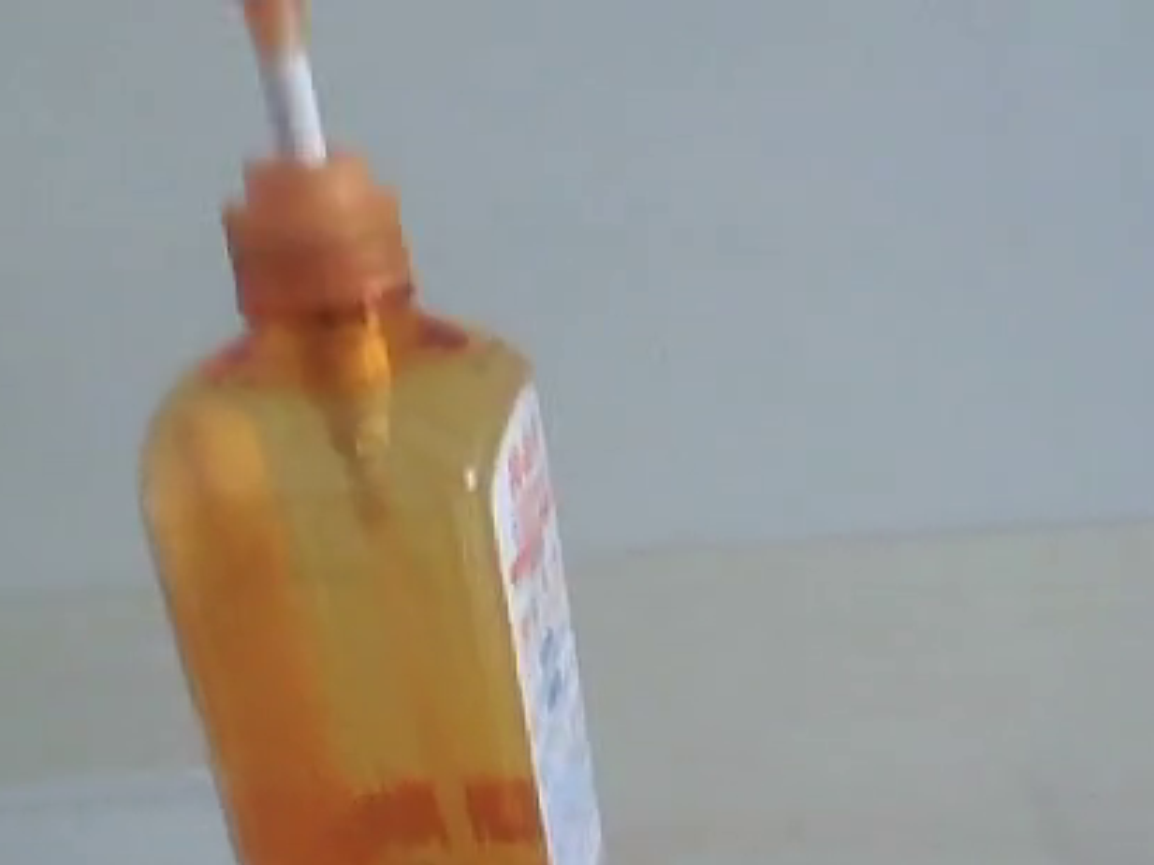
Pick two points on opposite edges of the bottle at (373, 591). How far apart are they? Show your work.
Physical span ≈ 8.4 cm
Opposite edges: (173, 621), (562, 563)
Span in pixels = √((562 - 173)² + (621 - 563)²) = 393 px
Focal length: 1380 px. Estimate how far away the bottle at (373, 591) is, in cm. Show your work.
Distance = focal length · physical span / span in pixels = 1380 · 8.4 / 393 = 29.5 cm
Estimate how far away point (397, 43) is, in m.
0.58
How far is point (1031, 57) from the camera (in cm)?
59.7
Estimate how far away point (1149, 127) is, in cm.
61.3
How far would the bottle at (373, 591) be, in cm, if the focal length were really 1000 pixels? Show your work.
Distance = focal length · physical span / span in pixels = 1000 · 8.4 / 393 = 21.4 cm
